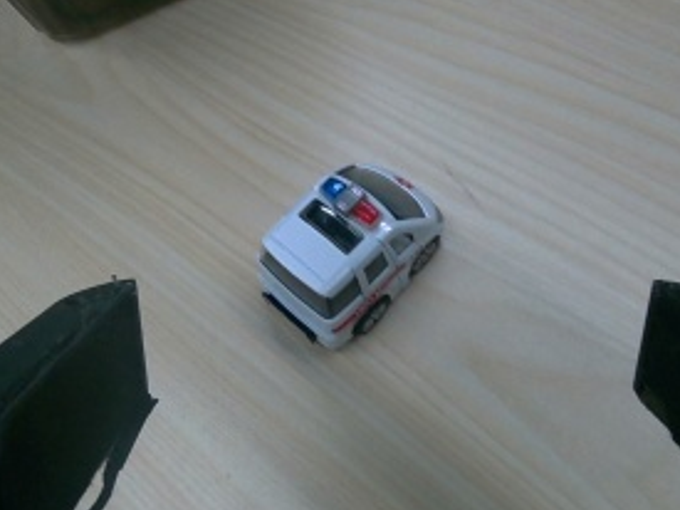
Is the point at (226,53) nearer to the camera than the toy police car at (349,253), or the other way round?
The toy police car at (349,253).
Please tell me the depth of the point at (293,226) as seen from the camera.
6.4 in.
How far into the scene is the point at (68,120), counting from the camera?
9.6 in.
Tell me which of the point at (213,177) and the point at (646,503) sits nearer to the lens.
The point at (646,503).
